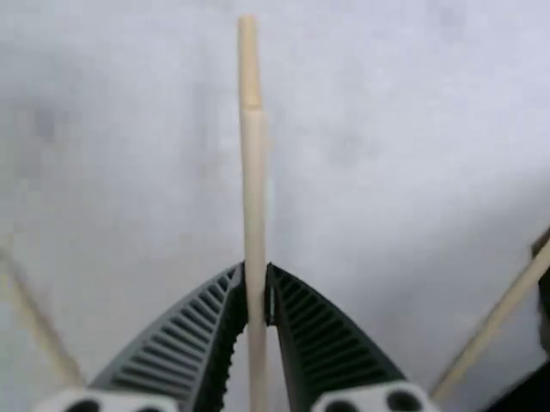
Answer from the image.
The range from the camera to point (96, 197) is 0.138 meters.
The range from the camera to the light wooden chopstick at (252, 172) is 0.124 meters.
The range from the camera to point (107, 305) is 0.163 meters.
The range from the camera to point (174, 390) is 0.081 meters.
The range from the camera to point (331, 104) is 0.120 meters.
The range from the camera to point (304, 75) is 0.116 meters.
